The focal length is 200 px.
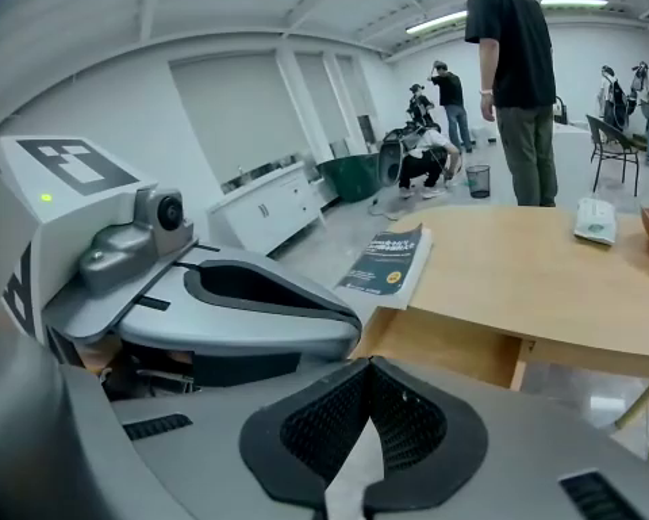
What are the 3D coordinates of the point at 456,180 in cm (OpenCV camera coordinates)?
(151.8, -95.6, 198.5)

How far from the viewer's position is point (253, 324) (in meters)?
0.075

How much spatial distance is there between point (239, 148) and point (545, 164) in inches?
107.75

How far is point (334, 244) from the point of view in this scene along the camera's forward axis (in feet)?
6.182

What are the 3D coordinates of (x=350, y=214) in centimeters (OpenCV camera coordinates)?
(30.2, -53.8, 236.4)

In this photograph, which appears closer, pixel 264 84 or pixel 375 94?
pixel 264 84

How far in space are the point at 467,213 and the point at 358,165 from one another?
6.787 ft

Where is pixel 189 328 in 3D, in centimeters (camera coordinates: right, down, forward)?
(-4.6, 2.2, 6.3)

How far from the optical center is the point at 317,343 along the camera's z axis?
80 millimetres

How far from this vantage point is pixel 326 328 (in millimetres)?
85

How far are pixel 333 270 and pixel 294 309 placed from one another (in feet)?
4.790

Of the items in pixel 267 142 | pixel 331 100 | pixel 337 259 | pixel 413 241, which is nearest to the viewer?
pixel 413 241

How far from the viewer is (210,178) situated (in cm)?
192.6

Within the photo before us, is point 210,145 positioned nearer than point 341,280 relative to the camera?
No

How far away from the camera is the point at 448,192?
5.926 ft

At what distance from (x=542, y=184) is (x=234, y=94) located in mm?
3010

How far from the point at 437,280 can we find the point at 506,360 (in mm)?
221

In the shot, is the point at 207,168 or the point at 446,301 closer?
the point at 446,301

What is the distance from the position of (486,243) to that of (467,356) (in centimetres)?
28.4

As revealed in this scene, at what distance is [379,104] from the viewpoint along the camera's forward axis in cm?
317.4

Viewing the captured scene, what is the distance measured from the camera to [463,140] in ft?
8.933

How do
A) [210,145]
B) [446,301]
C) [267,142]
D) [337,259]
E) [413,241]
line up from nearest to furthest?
[446,301] → [413,241] → [337,259] → [210,145] → [267,142]

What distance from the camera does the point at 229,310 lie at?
0.252 feet
